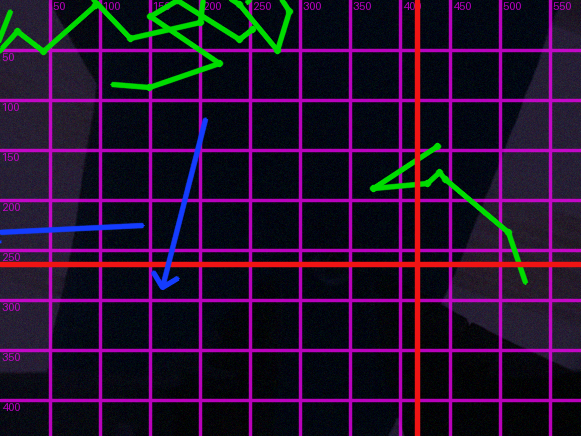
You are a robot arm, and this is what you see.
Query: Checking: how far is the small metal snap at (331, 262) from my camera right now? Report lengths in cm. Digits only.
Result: 13.1
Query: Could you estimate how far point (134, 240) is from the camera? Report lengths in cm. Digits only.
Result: 12.4
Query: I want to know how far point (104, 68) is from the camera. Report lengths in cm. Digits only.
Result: 11.1
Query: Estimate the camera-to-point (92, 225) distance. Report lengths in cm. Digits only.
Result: 12.1
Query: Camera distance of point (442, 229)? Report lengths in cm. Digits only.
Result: 13.1
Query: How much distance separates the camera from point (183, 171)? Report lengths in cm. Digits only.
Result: 12.1
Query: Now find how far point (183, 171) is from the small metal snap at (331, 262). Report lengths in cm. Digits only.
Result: 5.6
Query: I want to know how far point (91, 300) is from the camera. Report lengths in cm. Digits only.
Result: 12.6
